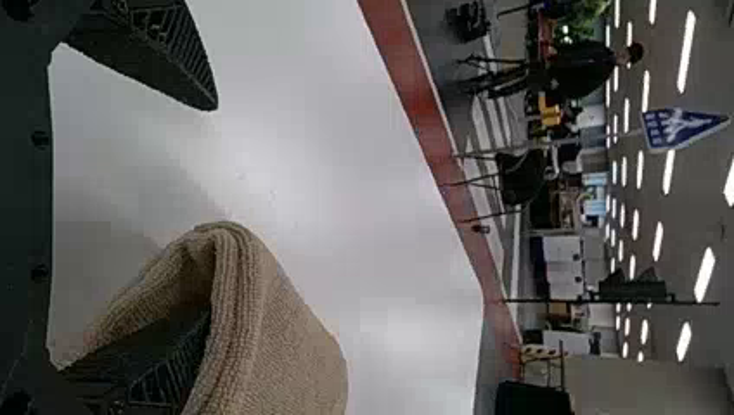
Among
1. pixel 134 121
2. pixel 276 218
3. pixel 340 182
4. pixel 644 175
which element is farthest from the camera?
pixel 644 175

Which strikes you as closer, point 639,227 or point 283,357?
point 283,357

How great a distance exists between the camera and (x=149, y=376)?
12.4 cm

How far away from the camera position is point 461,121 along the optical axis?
379.1 cm

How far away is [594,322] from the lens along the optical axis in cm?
597.6

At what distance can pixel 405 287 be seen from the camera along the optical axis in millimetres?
492

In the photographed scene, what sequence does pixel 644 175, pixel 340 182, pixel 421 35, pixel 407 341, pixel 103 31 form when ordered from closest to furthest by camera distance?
1. pixel 103 31
2. pixel 340 182
3. pixel 407 341
4. pixel 421 35
5. pixel 644 175

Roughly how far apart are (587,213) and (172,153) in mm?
7288

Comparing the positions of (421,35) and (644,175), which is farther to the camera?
(644,175)

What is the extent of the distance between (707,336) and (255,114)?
6032 mm

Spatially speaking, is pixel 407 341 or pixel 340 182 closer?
pixel 340 182

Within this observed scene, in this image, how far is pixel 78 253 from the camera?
0.174m

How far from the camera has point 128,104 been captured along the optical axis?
199 mm

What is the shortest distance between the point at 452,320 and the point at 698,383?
5.474m

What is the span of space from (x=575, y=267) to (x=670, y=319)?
174.3 centimetres

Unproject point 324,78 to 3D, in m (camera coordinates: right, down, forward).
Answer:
(-0.041, -0.123, 0.362)

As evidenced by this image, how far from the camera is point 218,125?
0.820ft

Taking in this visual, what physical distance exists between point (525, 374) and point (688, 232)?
2.930 meters

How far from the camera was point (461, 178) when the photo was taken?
369.0cm

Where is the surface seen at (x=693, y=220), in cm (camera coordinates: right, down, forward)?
(427.8, 19.3, 486.8)

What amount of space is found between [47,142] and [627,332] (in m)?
7.113

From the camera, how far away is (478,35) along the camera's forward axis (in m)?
4.240

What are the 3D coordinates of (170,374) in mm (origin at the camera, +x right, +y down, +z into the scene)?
(-72, 62, 136)
